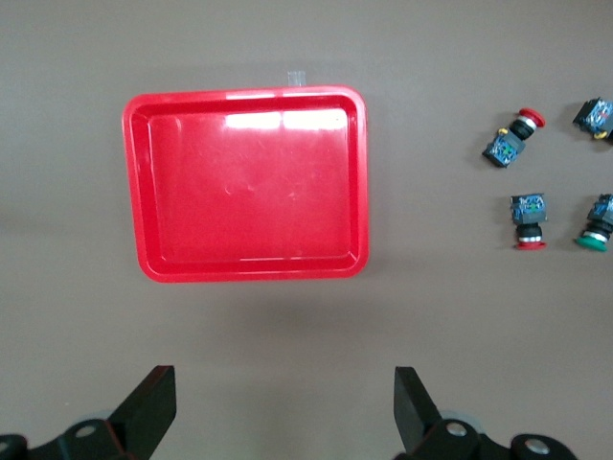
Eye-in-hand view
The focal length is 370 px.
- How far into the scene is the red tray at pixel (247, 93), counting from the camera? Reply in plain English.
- Looks like 49.4 cm.
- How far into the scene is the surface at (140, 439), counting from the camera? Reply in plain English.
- Looks like 12.0 cm.
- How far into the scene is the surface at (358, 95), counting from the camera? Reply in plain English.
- Looks like 49.1 cm.
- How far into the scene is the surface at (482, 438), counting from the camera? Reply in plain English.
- Looks like 10.5 cm.
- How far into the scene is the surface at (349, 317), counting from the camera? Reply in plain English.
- Looks like 57.0 cm.
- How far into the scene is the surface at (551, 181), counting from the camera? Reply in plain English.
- Looks like 52.9 cm.
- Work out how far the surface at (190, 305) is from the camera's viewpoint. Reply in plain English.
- Around 57.4 cm.
